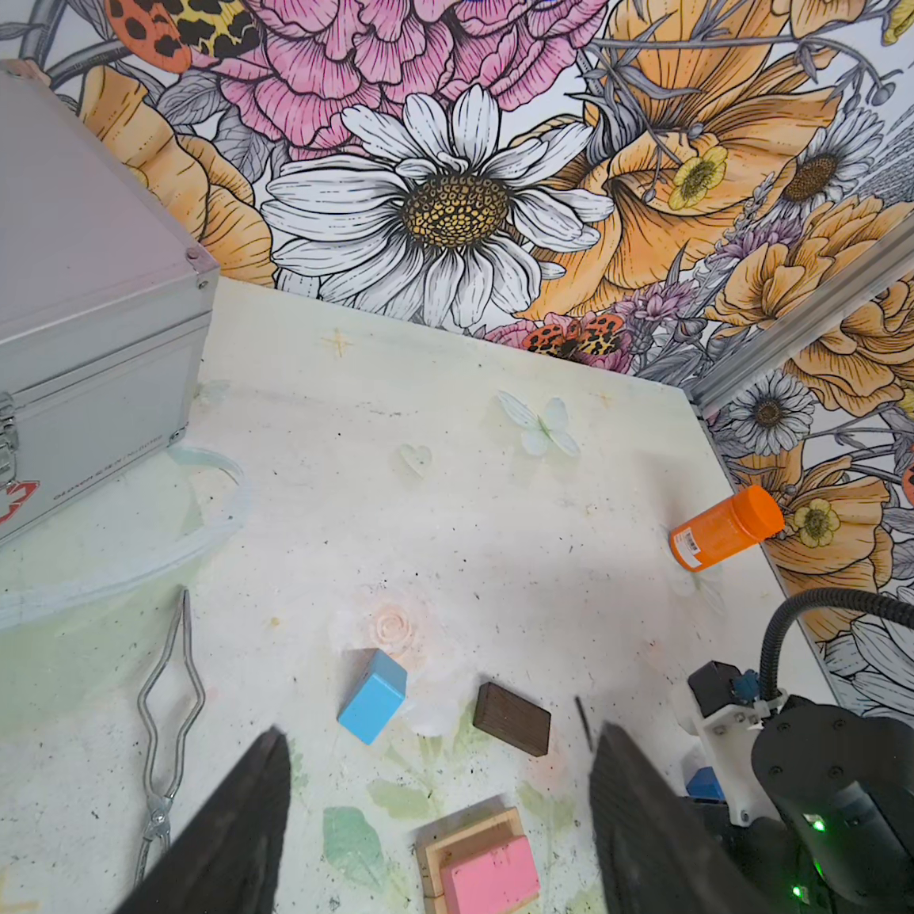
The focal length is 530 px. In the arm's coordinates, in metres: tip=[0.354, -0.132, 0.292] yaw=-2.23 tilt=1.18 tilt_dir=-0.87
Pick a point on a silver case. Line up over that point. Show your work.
Silver case: at (54, 311)
Going straight down, the gripper lands at: (199, 860)
Error right in the image ~ -0.128 m
Error up in the image ~ 0.172 m
Image right, in the arm's axes = (cos(yaw), sin(yaw)) = (cos(-2.23), sin(-2.23)) = (-0.612, -0.790)
Image up, in the arm's axes = (-sin(yaw), cos(yaw)) = (0.790, -0.612)
Move = error right * image right + error up * image up = -0.128 * (-0.612, -0.790) + 0.172 * (0.790, -0.612) = (0.214, -0.004) m
New position = tip + move = (0.354, -0.132) + (0.214, -0.004) = (0.568, -0.136) m
Distance to move = sqrt(0.214**2 + (-0.004)**2) = 0.214 m
Already lined up (within 0.02 m)? 0.214 >= 0.02, so no
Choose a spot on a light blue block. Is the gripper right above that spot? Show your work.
Light blue block: at (376, 701)
Going straight down, the gripper lands at: (199, 860)
Error right in the image ~ 0.087 m
Error up in the image ~ 0.082 m
Image right, in the arm's axes = (cos(yaw), sin(yaw)) = (cos(-2.23), sin(-2.23)) = (-0.612, -0.790)
Image up, in the arm's axes = (-sin(yaw), cos(yaw)) = (0.790, -0.612)
Move = error right * image right + error up * image up = 0.087 * (-0.612, -0.790) + 0.082 * (0.790, -0.612) = (0.012, -0.119) m
New position = tip + move = (0.354, -0.132) + (0.012, -0.119) = (0.366, -0.251) m
Distance to move = sqrt(0.012**2 + (-0.119)**2) = 0.120 m
Lined up (within 0.02 m)? 0.120 >= 0.02, so no
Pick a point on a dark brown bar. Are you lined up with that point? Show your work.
Dark brown bar: at (508, 717)
Going straight down, the gripper lands at: (199, 860)
Error right in the image ~ 0.195 m
Error up in the image ~ 0.084 m
Image right, in the arm's axes = (cos(yaw), sin(yaw)) = (cos(-2.23), sin(-2.23)) = (-0.612, -0.790)
Image up, in the arm's axes = (-sin(yaw), cos(yaw)) = (0.790, -0.612)
Move = error right * image right + error up * image up = 0.195 * (-0.612, -0.790) + 0.084 * (0.790, -0.612) = (-0.053, -0.205) m
New position = tip + move = (0.354, -0.132) + (-0.053, -0.205) = (0.301, -0.337) m
Distance to move = sqrt((-0.053)**2 + (-0.205)**2) = 0.212 m
Lined up (within 0.02 m)? 0.212 >= 0.02, so no
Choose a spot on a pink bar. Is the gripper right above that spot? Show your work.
Pink bar: at (492, 882)
Going straight down, the gripper lands at: (199, 860)
Error right in the image ~ 0.168 m
Error up in the image ~ -0.009 m
Image right, in the arm's axes = (cos(yaw), sin(yaw)) = (cos(-2.23), sin(-2.23)) = (-0.612, -0.790)
Image up, in the arm's axes = (-sin(yaw), cos(yaw)) = (0.790, -0.612)
Move = error right * image right + error up * image up = 0.168 * (-0.612, -0.790) + (-0.009) * (0.790, -0.612) = (-0.110, -0.127) m
New position = tip + move = (0.354, -0.132) + (-0.110, -0.127) = (0.244, -0.259) m
Distance to move = sqrt((-0.110)**2 + (-0.127)**2) = 0.168 m
Lined up (within 0.02 m)? 0.168 >= 0.02, so no
